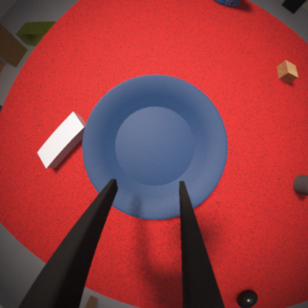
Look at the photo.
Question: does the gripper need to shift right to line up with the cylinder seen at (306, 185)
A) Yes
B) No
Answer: A

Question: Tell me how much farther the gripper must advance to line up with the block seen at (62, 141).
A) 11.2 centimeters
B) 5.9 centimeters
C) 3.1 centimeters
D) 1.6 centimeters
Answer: B

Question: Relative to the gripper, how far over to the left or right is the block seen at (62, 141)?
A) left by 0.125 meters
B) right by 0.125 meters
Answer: A

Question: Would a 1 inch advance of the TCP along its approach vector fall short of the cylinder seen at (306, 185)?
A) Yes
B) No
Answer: A

